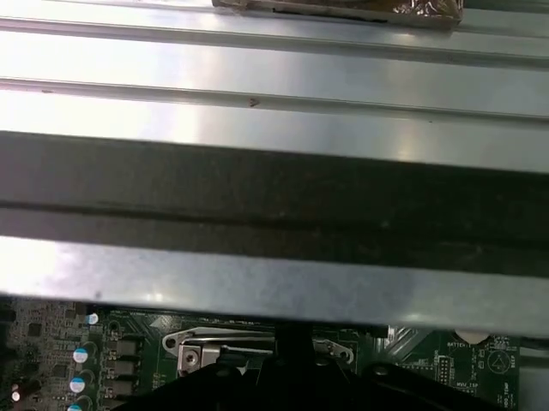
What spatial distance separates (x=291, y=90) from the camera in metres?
0.22

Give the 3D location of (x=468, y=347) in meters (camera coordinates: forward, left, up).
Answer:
(0.184, -0.107, -0.075)

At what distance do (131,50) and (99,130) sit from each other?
0.06 metres

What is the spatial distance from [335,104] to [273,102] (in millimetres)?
40

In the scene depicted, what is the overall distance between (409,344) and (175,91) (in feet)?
0.67

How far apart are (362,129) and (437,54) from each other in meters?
0.07

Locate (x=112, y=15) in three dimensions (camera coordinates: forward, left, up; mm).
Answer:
(219, 104, 126)

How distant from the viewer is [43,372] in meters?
0.18

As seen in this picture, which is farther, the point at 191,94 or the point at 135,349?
the point at 191,94

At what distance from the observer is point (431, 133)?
214mm

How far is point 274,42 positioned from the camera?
219 mm

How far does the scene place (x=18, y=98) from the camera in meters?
0.21

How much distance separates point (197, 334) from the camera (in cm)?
18.2

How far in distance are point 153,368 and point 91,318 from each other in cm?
4.3

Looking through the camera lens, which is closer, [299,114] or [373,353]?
[373,353]

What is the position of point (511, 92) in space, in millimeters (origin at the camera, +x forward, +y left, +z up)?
(214, -152, 75)

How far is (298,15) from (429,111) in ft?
0.34

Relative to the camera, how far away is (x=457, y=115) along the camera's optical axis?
0.705ft

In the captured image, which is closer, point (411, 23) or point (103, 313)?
point (103, 313)

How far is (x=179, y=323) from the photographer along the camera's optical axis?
18.4cm

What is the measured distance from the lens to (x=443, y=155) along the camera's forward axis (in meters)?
0.21
